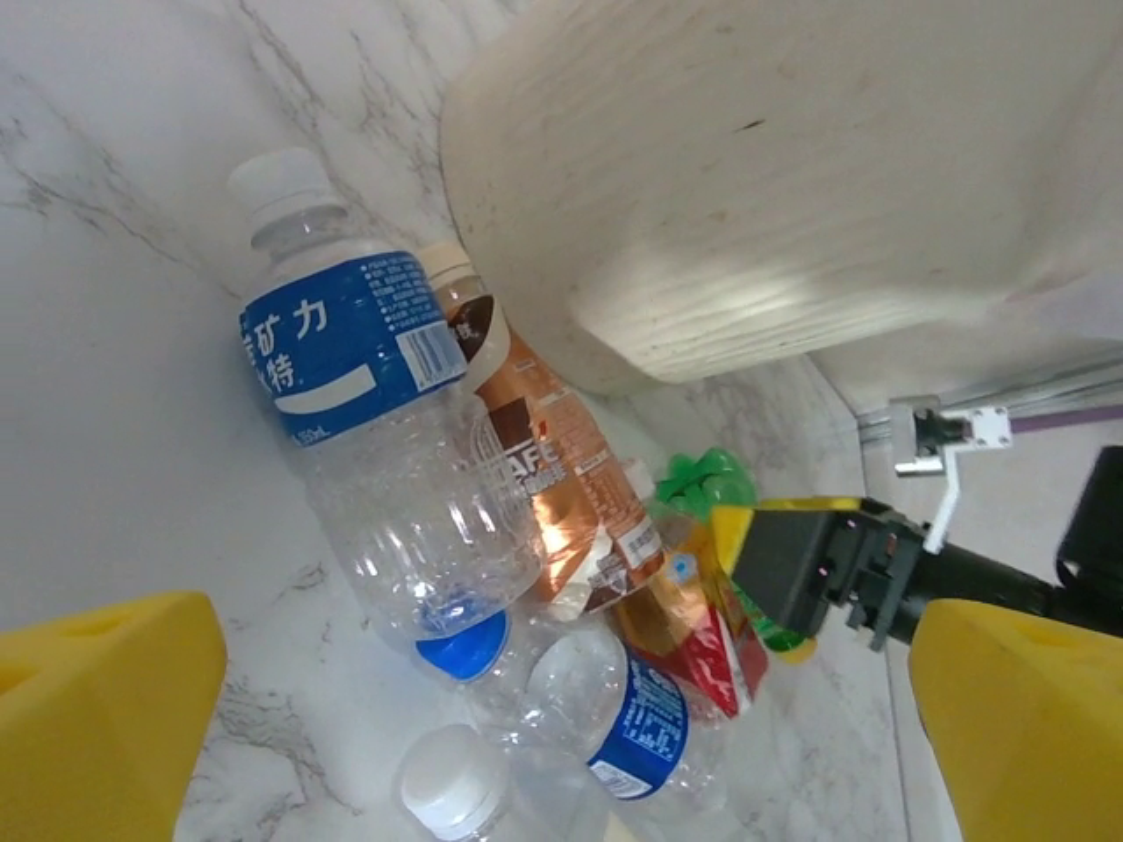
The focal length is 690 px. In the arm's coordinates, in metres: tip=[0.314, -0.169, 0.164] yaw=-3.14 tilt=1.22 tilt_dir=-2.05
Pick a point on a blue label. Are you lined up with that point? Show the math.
Blue label: at (360, 404)
Where the gripper would land, going straight down: (113, 684)
Gap right in the picture ≈ 0.026 m
Gap up in the picture ≈ 0.078 m
Picture right, in the arm's axes = (cos(yaw), sin(yaw)) = (cos(-3.14), sin(-3.14)) = (-1.000, -0.002)
Picture up, in the arm's axes = (-sin(yaw), cos(yaw)) = (0.002, -1.000)
Move = gap right · picture right + gap up · picture up = 0.026 · (-1.000, -0.002) + 0.078 · (0.002, -1.000) = (-0.026, -0.078) m
Target = tip + move = (0.314, -0.169) + (-0.026, -0.078) = (0.288, -0.247) m
Length of the move = √((-0.026)² + (-0.078)²) = 0.082 m
Lined up (within 0.02 m)? 0.082 ≥ 0.02, so no
